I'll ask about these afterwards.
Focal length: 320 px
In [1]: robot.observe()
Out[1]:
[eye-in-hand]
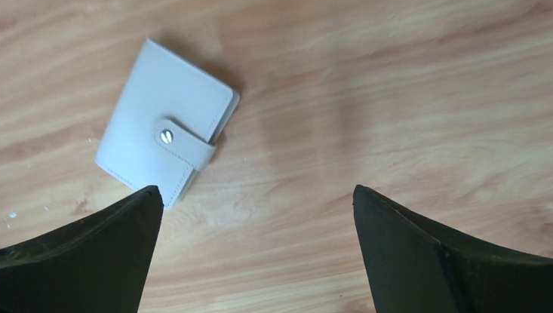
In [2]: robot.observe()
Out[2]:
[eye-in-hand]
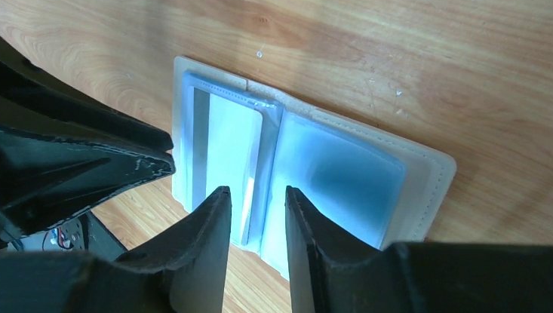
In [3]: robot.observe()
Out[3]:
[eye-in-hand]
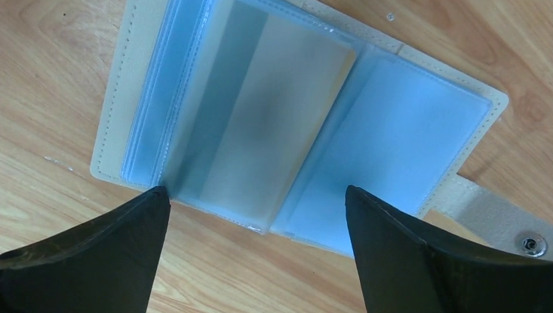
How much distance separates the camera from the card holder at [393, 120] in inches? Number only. 5.5
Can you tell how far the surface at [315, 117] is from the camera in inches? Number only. 5.3
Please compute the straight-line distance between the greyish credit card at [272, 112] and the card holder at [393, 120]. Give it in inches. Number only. 2.0
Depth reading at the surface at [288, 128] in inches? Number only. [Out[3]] 5.4
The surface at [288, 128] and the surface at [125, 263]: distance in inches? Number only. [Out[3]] 3.1
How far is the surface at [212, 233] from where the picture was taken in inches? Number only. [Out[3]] 6.5
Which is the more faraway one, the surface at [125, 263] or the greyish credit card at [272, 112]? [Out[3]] greyish credit card at [272, 112]
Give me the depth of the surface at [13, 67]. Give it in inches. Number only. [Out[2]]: 5.4
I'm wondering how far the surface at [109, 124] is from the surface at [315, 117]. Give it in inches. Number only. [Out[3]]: 3.4
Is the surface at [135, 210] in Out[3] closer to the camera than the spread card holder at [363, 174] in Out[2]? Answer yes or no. Yes
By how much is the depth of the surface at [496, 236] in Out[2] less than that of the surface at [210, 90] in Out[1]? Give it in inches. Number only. 3.8
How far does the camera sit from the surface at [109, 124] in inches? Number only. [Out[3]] 5.2
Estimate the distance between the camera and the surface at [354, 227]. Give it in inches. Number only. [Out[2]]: 6.0
